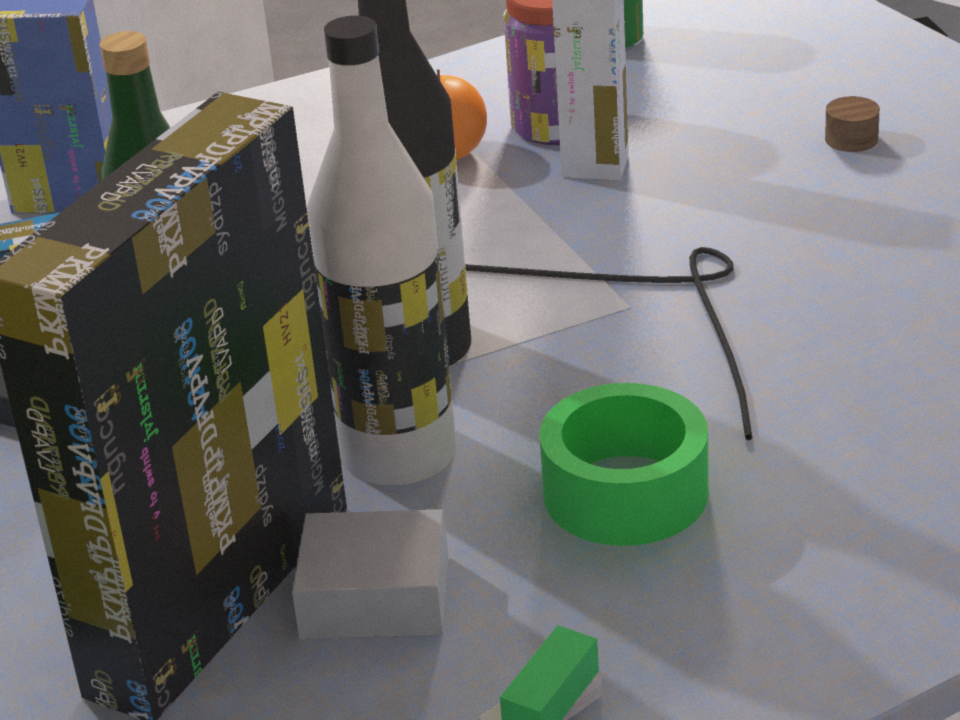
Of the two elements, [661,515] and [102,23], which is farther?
[102,23]

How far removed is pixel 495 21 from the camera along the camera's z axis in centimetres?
357.6

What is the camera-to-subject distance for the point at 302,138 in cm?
170.7

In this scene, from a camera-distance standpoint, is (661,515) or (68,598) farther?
(661,515)

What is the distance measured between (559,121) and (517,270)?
0.152m

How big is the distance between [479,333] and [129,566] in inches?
16.62

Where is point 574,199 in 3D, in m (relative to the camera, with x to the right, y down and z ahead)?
(0.073, -0.124, 1.594)

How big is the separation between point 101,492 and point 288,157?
21.8 centimetres

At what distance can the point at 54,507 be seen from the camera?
108.3 centimetres

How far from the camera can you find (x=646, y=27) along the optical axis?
183.6 cm

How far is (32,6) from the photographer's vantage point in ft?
5.088

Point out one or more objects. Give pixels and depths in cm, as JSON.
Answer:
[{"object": "cylinder", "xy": [852, 123], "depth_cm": 161.1}]

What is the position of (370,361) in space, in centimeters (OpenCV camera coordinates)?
(-6.7, 0.1, 125.9)

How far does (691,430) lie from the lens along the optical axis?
4.129 ft

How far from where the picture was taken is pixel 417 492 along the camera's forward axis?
130.5cm

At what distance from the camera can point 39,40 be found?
154.5cm

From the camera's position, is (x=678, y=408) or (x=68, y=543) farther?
(x=678, y=408)

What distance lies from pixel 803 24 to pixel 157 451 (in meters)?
0.925
